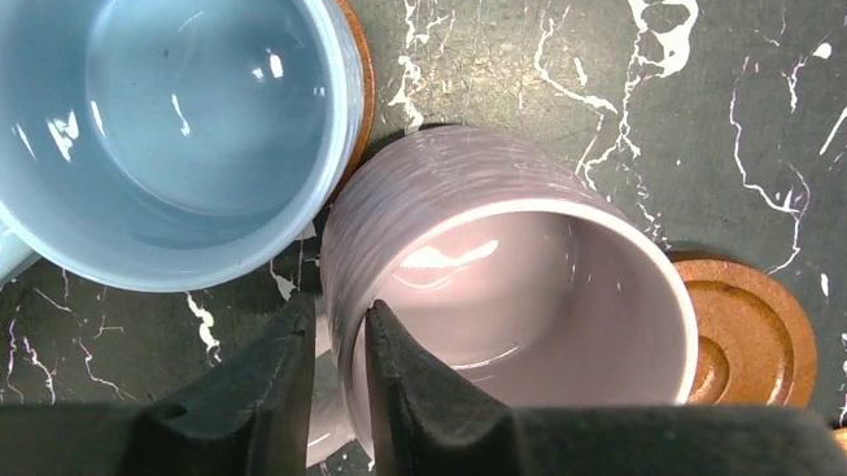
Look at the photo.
The mauve cup @ (519, 275), left or right of the fingertips, and how much?
Right by 6.2 cm.
How much lateral travel brings the tool tip in line with the light blue cup @ (152, 90)?
Left by 6.8 cm.
how far ahead of the gripper tips is the light blue cup @ (152, 90) along its axis
8.9 cm.
The brown wooden coaster @ (755, 363) is on the left or the right of the end effector?
Right.
How much farther forward along the gripper's pointing direction is the brown wooden coaster @ (755, 363) than the fingertips?
2.7 cm.
